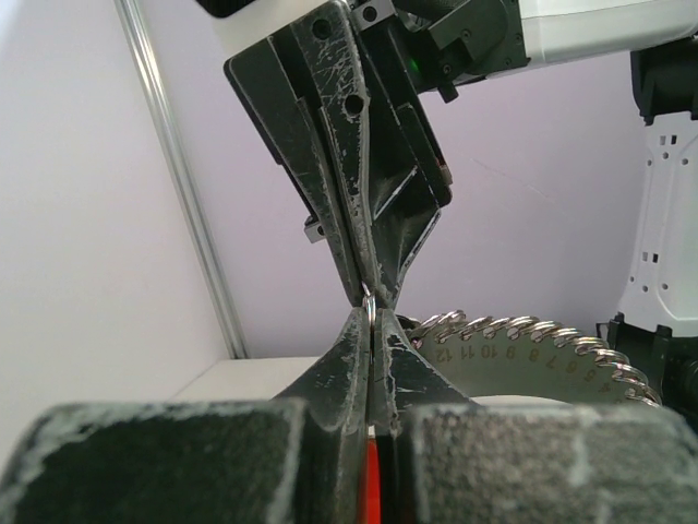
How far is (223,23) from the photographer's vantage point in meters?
0.20

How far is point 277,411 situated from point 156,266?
3.048ft

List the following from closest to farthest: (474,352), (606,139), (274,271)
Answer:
(474,352), (606,139), (274,271)

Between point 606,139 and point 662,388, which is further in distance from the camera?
point 606,139

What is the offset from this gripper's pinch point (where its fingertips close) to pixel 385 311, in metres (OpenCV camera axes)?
(0.003, -0.004, -0.010)

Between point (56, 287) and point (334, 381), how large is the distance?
77.0 cm

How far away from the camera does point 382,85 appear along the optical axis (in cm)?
20.1

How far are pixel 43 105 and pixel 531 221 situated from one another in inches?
30.34

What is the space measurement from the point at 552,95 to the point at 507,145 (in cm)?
9.5

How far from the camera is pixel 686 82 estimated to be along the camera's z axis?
0.36 meters

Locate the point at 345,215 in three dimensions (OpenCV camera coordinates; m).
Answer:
(-0.001, -0.017, 0.171)

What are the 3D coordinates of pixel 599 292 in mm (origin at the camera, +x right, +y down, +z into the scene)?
(406, 49, 734)

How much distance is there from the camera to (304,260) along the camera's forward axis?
92.7 centimetres

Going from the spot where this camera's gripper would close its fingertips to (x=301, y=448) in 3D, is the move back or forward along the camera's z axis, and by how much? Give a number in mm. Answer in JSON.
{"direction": "back", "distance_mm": 114}

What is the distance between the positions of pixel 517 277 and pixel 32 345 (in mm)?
742

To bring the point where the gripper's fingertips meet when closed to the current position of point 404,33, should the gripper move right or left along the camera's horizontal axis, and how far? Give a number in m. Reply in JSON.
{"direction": "right", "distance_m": 0.025}

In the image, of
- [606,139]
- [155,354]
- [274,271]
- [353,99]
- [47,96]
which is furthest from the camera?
[274,271]

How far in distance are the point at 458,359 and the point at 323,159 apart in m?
0.09

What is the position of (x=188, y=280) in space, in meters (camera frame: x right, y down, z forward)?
(-0.319, 0.036, 0.960)

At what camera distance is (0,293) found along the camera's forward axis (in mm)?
659

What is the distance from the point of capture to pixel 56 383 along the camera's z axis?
712mm

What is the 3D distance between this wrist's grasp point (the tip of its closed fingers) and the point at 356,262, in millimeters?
25

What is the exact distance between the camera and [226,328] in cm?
103.0

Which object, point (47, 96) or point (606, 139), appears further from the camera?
point (47, 96)

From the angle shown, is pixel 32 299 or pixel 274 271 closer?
pixel 32 299

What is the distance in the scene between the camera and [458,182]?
2.526 feet

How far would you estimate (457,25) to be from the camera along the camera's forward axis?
0.878 ft
